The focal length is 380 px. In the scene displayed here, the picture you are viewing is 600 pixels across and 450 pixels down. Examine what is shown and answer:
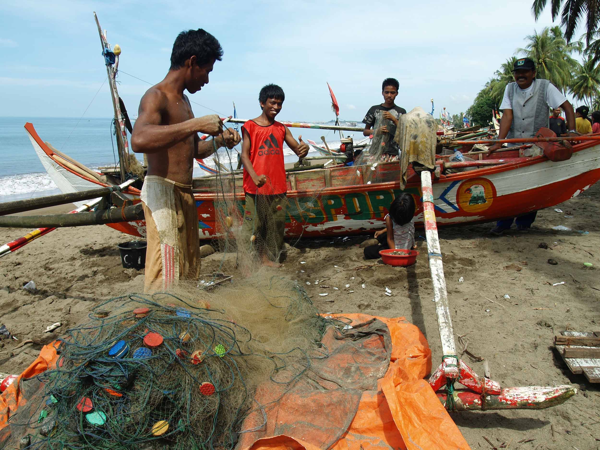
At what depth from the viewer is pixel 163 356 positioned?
1.89 metres

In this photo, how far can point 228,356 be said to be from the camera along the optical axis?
7.02ft

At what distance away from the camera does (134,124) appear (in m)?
2.52

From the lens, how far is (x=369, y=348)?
2799mm

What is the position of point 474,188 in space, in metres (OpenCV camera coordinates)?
(2.54, -0.54, 5.60)

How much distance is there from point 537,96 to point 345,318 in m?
4.53

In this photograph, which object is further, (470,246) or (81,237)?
(81,237)

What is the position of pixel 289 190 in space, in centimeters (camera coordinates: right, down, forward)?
(-18, -59, 659)

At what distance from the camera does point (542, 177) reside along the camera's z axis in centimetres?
545

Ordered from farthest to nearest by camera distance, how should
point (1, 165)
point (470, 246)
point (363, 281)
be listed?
point (1, 165) → point (470, 246) → point (363, 281)

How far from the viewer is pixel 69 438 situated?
174cm

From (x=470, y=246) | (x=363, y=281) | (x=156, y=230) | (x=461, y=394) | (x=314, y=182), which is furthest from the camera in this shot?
(x=314, y=182)

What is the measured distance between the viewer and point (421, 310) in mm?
3699

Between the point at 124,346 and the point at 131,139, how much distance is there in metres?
1.36

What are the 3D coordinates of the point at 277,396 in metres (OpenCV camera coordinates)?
(-0.13, 1.01, 2.26)

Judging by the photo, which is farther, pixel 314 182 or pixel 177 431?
pixel 314 182

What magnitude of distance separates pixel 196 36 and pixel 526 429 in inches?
132

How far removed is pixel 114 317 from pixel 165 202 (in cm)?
97

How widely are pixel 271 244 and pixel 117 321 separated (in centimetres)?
293

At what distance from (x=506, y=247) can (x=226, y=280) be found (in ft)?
12.8

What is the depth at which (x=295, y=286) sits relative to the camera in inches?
128

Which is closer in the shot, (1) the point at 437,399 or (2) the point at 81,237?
(1) the point at 437,399

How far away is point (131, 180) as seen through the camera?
18.6ft
